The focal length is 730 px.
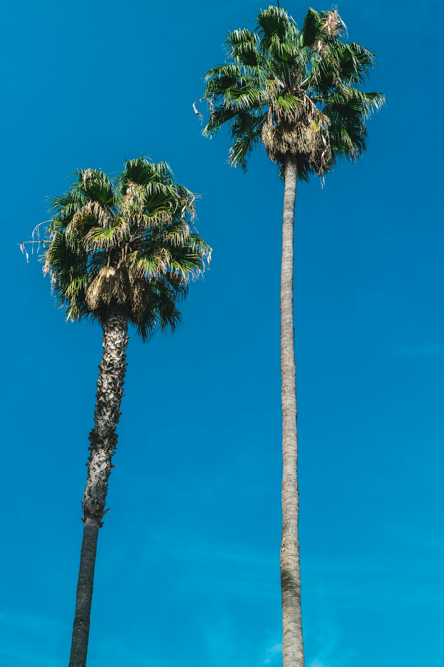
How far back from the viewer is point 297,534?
11695 mm

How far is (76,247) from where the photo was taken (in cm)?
1680

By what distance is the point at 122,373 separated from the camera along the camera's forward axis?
15219 millimetres

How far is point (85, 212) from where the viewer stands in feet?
54.7

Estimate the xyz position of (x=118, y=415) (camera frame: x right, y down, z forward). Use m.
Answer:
(-2.07, 1.64, 14.70)

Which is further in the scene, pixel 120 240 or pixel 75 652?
pixel 120 240

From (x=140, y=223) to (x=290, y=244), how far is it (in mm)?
3576

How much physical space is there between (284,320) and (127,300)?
12.9 ft

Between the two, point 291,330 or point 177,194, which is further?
point 177,194

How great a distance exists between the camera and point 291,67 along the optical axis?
1734 centimetres

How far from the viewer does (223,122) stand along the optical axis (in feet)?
59.1

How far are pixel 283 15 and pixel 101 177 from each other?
5871mm

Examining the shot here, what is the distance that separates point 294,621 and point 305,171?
35.5 feet

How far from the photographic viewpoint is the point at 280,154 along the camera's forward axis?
17.2 metres

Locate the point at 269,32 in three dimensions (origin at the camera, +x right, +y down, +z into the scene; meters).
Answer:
(1.15, -7.24, 17.66)

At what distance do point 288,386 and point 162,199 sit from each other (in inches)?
245

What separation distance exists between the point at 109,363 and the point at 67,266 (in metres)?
3.08

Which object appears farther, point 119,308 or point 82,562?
point 119,308

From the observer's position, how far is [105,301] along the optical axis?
16047mm

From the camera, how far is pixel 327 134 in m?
17.2

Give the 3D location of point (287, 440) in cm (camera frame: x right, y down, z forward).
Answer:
(113, 185, 1270)
